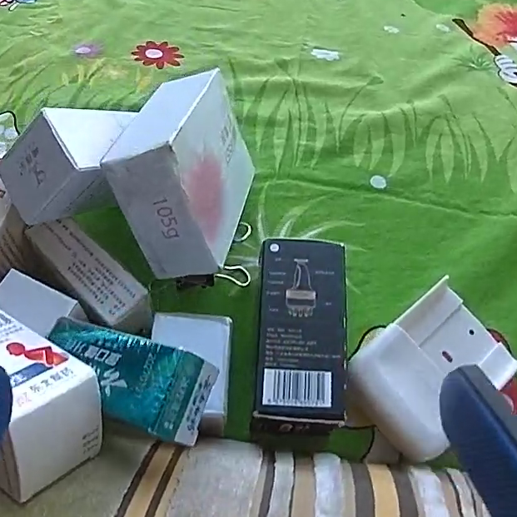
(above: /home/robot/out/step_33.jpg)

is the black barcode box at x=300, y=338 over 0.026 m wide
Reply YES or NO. YES
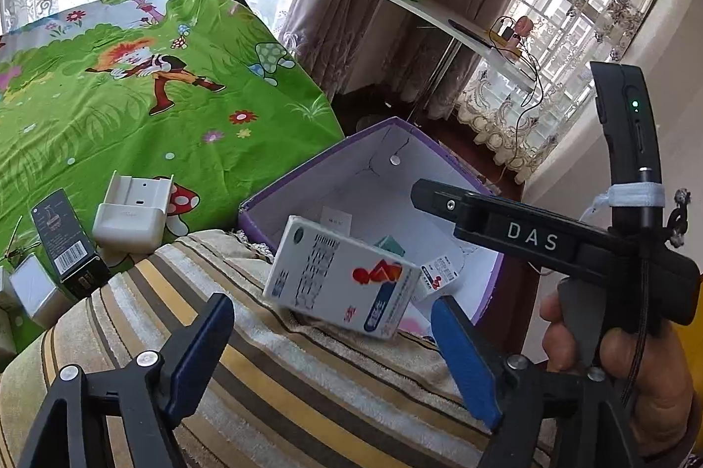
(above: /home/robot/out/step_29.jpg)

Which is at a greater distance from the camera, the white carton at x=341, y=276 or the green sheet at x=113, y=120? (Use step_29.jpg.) the green sheet
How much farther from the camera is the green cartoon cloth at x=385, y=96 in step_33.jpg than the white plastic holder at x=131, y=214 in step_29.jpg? 0.132 m
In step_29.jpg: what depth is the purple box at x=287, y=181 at 0.311 m
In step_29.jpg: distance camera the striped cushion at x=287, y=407 0.104 m
